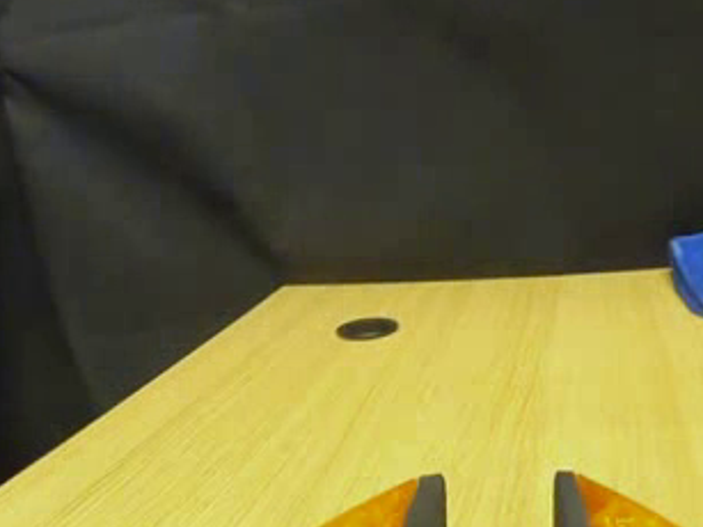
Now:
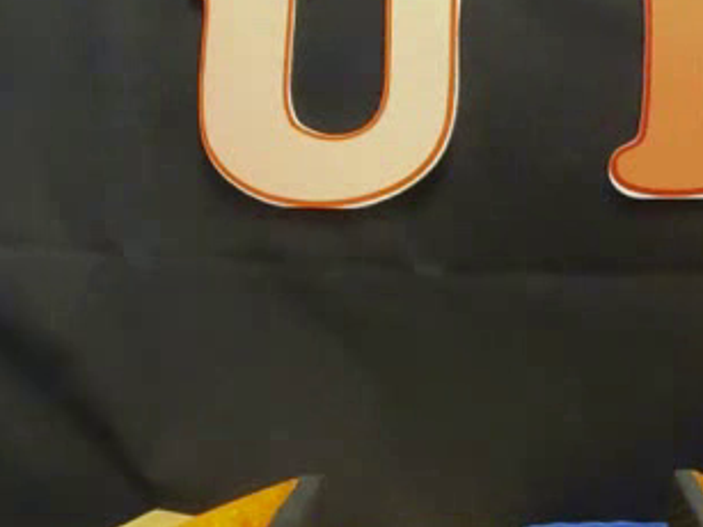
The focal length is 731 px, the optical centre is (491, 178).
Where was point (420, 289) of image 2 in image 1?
[550, 1]
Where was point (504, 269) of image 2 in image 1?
out of view
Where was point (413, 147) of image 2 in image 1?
out of view
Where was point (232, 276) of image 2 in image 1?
[350, 14]
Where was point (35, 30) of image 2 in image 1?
out of view
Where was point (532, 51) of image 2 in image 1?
out of view
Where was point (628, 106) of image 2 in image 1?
out of view
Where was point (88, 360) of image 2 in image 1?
[202, 131]
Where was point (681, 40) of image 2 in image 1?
out of view
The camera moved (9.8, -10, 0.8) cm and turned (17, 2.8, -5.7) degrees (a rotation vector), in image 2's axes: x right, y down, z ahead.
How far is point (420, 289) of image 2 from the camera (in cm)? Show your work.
Match in image 1: (550, 1)
Lens distortion: too large to triangulate
Estimated depth ≈ 68.5 cm
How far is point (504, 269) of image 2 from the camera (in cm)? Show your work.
Match in image 1: out of view, so can't triangulate
Estimated depth ≈ 67.8 cm
